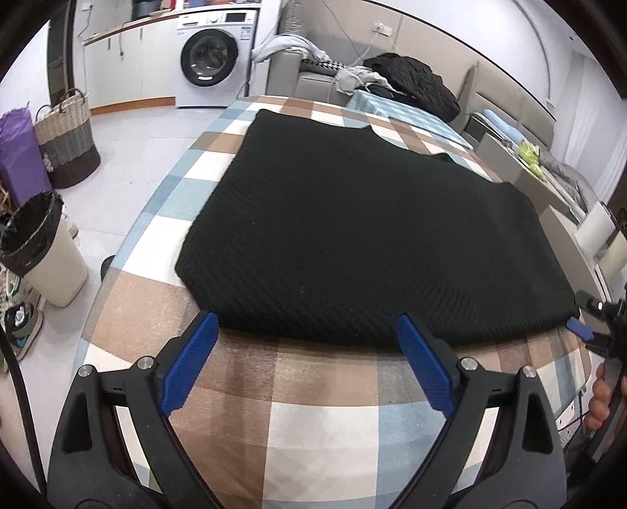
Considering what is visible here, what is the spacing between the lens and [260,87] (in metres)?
1.551

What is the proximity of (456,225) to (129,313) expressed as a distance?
364 millimetres

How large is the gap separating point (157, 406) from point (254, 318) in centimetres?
9.6

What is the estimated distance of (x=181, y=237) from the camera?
198mm

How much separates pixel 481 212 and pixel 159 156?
1518 mm

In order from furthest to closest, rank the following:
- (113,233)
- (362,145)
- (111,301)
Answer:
1. (113,233)
2. (362,145)
3. (111,301)

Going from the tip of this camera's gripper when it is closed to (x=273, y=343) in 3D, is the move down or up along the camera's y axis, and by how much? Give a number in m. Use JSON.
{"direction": "down", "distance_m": 0.032}

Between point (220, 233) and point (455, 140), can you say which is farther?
point (455, 140)

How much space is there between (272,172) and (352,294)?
161 millimetres

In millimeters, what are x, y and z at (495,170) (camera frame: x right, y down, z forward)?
(764, -314, 721)

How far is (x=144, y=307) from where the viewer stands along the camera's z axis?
0.145m

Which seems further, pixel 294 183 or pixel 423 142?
pixel 423 142

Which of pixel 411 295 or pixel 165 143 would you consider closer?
pixel 411 295

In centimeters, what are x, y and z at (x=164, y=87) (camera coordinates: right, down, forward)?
(-135.6, -151.4, 159.0)

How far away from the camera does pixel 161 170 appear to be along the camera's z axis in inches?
41.81

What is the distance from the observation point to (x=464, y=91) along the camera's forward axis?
197.1 cm

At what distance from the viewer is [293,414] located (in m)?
0.125

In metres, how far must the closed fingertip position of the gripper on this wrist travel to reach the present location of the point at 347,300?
0.044

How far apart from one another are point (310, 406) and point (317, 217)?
0.159 metres

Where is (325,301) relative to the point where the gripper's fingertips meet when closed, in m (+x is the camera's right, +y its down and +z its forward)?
(0.012, 0.002, 0.029)

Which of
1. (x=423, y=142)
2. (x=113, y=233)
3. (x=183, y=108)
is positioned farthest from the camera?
(x=183, y=108)

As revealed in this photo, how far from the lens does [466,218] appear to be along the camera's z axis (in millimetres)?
292

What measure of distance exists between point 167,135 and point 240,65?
0.836 metres

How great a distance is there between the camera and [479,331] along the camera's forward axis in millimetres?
171

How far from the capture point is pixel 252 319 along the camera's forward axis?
0.143 metres

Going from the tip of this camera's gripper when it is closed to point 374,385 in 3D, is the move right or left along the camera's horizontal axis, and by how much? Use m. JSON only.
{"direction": "right", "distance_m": 0.048}

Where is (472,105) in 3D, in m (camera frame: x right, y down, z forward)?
(1.924, -1.668, 1.957)
